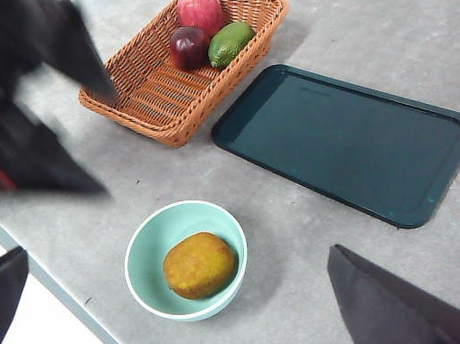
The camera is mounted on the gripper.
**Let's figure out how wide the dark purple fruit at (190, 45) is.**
2.1 in

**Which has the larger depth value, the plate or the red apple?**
the red apple

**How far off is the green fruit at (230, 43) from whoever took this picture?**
22.0 in

